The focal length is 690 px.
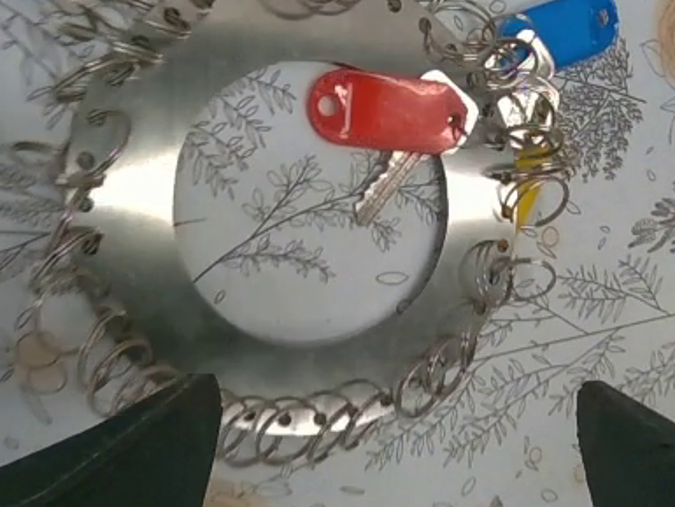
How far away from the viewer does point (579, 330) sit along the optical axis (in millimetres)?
254

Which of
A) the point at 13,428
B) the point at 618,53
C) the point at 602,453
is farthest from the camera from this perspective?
the point at 618,53

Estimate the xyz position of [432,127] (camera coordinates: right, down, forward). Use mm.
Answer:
(30, -39, 216)

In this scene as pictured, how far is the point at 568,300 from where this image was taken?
0.251 metres

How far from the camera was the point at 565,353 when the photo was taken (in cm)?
25.2

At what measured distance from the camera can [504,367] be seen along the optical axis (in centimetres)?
24.3

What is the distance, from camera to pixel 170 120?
0.197 metres

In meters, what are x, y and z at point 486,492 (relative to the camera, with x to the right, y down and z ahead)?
(0.055, 0.088, 0.245)

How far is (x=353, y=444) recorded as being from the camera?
0.224m

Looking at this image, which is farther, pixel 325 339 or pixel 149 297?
pixel 325 339

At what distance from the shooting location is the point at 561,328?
25.1cm

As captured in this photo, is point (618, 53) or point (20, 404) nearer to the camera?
point (20, 404)

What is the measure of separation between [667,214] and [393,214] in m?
0.120

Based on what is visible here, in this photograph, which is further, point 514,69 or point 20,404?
point 514,69

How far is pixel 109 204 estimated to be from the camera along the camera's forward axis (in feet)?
0.633

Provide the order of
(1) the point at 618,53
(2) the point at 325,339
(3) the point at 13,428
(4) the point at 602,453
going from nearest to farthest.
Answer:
(4) the point at 602,453 → (3) the point at 13,428 → (2) the point at 325,339 → (1) the point at 618,53

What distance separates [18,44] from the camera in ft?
0.604

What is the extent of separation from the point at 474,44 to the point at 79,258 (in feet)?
0.452

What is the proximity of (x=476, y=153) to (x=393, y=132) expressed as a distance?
0.031 metres

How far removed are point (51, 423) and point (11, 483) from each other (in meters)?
0.113

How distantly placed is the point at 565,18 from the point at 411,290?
0.105 meters

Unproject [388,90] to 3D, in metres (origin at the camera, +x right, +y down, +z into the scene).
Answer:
(0.016, -0.049, 0.211)
